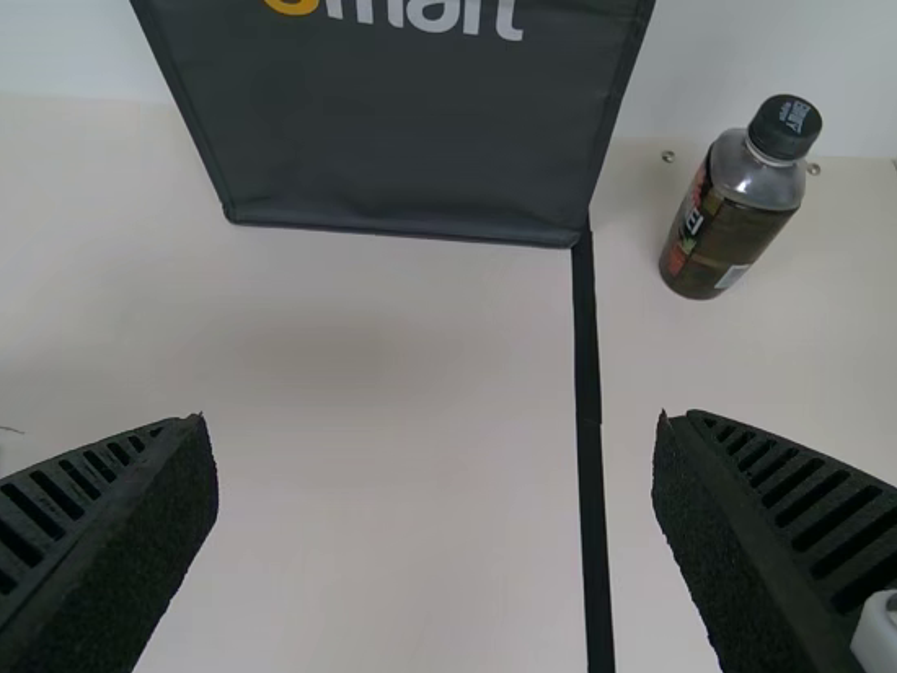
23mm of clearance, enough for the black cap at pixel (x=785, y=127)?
Nope.
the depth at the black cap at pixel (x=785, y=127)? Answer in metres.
0.395
